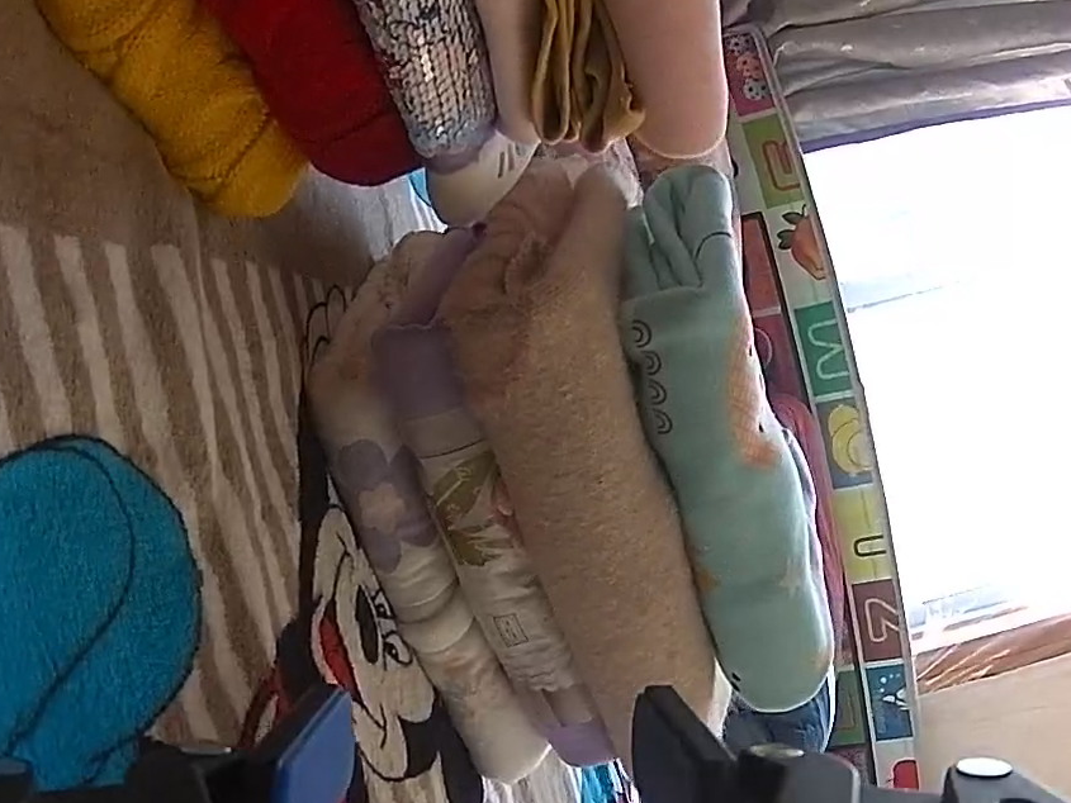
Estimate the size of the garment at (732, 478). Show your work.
Actual size: about 23.1 cm
Opposite edges: (654, 186), (793, 707)
Size in pixels = sqrt((793 - 654)^2 + (707 - 186)^2) = 539 px
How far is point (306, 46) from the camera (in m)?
0.25
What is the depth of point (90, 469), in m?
0.21
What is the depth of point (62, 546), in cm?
19.9
